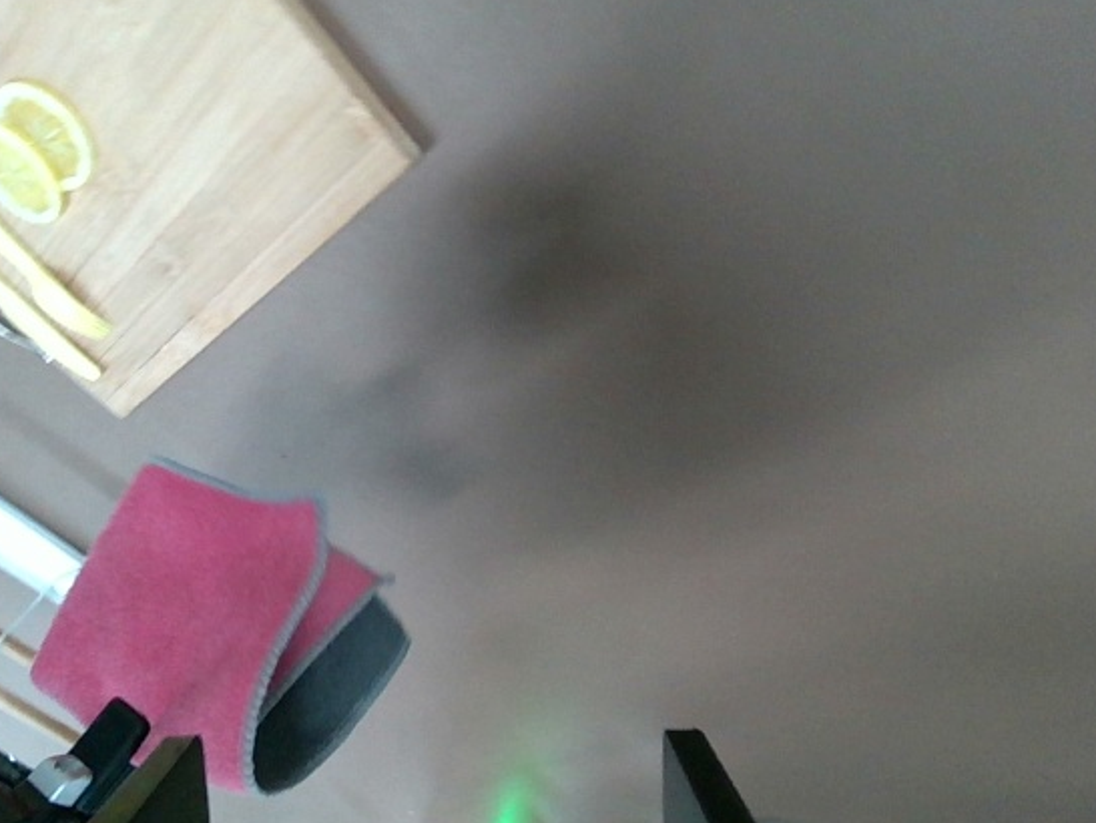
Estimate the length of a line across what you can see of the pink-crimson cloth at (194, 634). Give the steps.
Real span ≈ 11.0 cm
Opposite edges: (145, 715), (274, 502)
Span in the image = √((274 − 145)² + (715 − 502)²) = 249 px
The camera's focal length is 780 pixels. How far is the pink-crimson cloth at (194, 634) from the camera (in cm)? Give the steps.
Depth = focal length × real span ÷ span in the image = 780 × 11.0 ÷ 249 = 34.5 cm
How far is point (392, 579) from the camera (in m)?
0.63
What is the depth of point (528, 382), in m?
0.46
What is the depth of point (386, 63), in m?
0.37
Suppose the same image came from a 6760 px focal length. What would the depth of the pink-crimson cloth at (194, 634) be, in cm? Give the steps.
Depth = focal length × real span ÷ span in the image = 6760 × 11.0 ÷ 249 = 298.6 cm
